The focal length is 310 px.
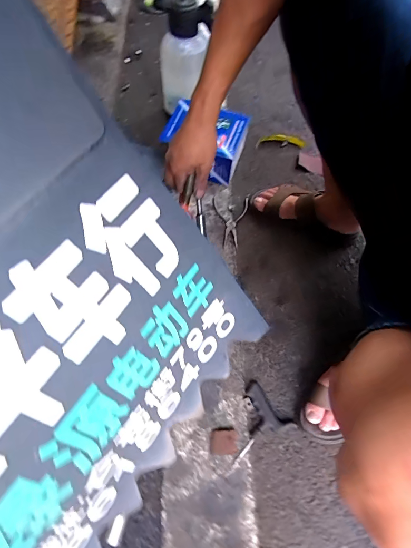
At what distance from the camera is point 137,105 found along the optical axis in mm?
920

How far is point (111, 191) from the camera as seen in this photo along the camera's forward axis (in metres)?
0.179

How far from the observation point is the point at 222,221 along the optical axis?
29.50 inches

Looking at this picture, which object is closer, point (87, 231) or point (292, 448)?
point (87, 231)

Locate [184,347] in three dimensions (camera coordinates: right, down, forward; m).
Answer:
(-0.016, 0.056, 0.237)

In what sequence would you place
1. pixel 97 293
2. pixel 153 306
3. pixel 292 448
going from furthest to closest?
pixel 292 448, pixel 153 306, pixel 97 293

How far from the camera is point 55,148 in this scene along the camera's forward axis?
0.153 m

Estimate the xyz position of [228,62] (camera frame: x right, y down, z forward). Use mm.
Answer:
(30, -276, 408)

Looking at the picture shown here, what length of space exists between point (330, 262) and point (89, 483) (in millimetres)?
636

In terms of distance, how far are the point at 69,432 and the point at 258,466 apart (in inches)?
18.17

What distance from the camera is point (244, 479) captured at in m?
0.523

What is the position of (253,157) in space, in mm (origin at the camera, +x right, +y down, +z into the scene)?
(129, -313, 834)

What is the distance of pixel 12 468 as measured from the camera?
160mm

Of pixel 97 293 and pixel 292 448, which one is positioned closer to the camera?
pixel 97 293

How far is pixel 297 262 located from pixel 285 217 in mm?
109

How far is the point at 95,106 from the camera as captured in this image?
16.2 cm

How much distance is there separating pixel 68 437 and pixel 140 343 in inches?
2.57

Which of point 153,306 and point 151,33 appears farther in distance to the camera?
point 151,33

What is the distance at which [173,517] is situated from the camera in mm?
499

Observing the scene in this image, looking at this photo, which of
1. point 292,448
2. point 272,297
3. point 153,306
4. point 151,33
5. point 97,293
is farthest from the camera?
point 151,33

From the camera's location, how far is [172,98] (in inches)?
32.15

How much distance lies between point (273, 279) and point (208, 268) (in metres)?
0.477

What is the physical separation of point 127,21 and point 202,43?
49.7cm
